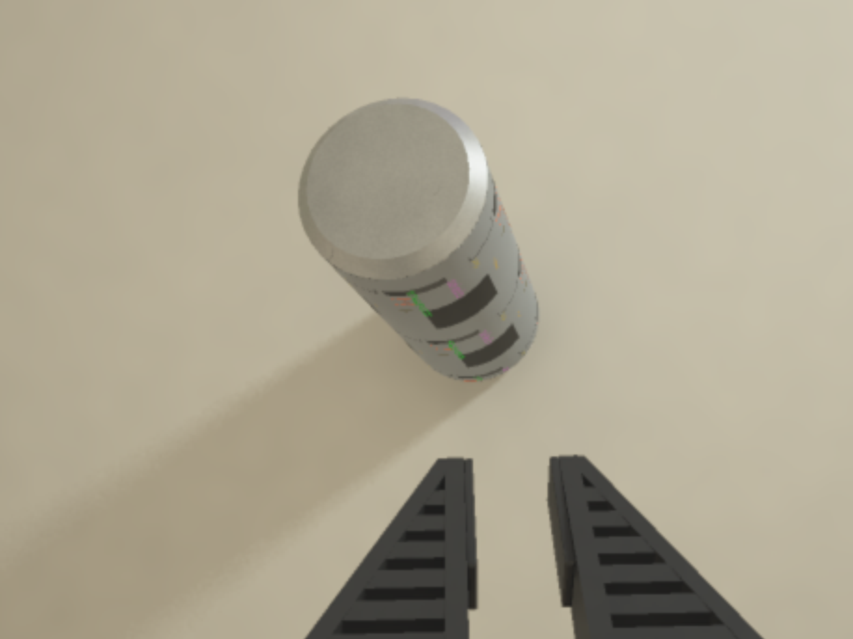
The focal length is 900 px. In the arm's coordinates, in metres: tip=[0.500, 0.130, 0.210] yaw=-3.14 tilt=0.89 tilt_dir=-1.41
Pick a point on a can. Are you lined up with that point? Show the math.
Can: at (421, 235)
Where the gripper would land if lowered straight down: (576, 532)
Offset right in the picture ≈ -0.027 m
Offset up in the picture ≈ 0.069 m
Picture right, in the arm's axes = (cos(yaw), sin(yaw)) = (cos(-3.14), sin(-3.14)) = (-1.000, -0.002)
Picture up, in the arm's axes = (-sin(yaw), cos(yaw)) = (0.002, -1.000)
Move = offset right · picture right + offset up · picture up = -0.027 · (-1.000, -0.002) + 0.069 · (0.002, -1.000) = (0.027, -0.069) m
Goal = tip + move = (0.500, 0.130) + (0.027, -0.069) = (0.527, 0.061) m
Length of the move = √(0.027² + (-0.069)²) = 0.074 m
Lined up (within 0.02 m)? 0.074 ≥ 0.02, so no
